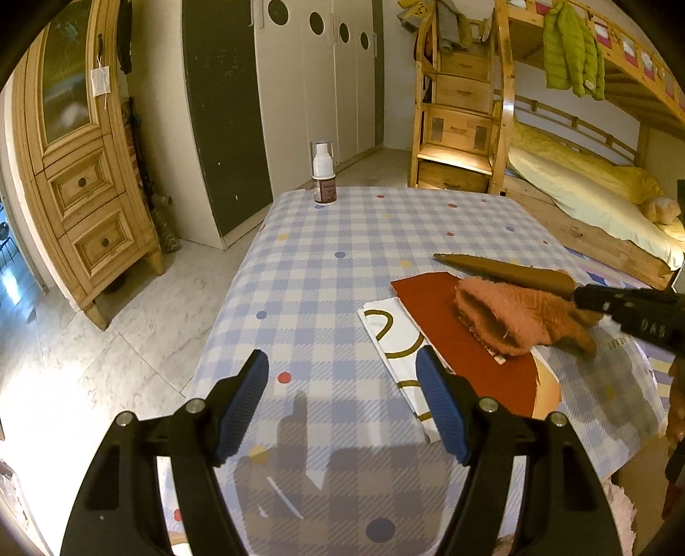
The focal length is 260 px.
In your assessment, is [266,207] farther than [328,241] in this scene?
Yes

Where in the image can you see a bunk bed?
[578,193]

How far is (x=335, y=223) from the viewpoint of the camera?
325 millimetres

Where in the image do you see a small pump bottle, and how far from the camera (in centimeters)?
[323,175], 34.1 centimeters

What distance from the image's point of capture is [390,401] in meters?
0.151

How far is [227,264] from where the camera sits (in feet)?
3.263

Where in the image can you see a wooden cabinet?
[86,184]

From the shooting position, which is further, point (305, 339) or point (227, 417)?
point (305, 339)

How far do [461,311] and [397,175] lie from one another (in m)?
1.772

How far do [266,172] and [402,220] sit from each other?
104.1cm

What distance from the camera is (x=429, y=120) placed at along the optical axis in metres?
1.286

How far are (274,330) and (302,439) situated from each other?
0.292 ft

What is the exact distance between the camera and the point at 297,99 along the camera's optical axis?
1.108m

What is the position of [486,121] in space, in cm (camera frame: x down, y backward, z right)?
(-97.8, -113.2, 84.6)

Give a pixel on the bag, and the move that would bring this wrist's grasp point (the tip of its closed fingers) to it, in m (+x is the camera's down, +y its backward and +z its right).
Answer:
(428,300), offset (-0.026, -0.075, 0.071)

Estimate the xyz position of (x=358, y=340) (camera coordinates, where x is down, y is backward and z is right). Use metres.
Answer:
(0.037, -0.188, 0.012)

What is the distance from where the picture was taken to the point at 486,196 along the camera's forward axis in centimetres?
40.7

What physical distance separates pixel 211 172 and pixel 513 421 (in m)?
1.088

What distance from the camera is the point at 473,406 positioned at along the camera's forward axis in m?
0.073

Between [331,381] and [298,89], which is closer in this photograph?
[331,381]

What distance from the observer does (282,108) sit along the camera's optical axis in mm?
1050
